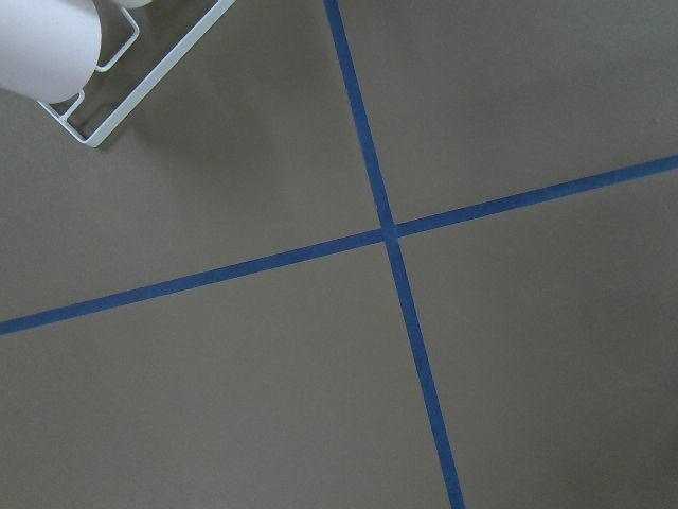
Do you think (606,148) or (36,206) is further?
(36,206)

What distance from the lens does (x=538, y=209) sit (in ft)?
1.17

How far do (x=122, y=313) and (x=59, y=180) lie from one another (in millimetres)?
114

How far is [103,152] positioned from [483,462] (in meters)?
0.37

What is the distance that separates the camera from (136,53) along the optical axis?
0.38 meters

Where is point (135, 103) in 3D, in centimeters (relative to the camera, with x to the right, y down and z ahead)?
(-15.5, -11.7, 37.4)

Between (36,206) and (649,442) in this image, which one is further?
(36,206)

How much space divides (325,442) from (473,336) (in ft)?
0.44

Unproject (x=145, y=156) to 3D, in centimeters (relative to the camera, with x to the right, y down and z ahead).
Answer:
(-14.8, -7.7, 37.6)

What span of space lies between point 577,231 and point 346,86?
0.20 meters

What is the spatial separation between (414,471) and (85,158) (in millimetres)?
342

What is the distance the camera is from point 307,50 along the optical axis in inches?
14.59

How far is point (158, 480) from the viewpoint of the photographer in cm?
37.0

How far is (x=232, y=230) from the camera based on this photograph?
1.216 ft

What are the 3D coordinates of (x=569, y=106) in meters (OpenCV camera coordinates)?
(0.167, -0.109, 0.357)

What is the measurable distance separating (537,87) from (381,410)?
262mm

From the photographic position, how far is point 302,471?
0.36 meters

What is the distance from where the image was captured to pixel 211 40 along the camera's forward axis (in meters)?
0.38

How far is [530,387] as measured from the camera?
1.162 ft

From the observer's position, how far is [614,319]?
0.35 m
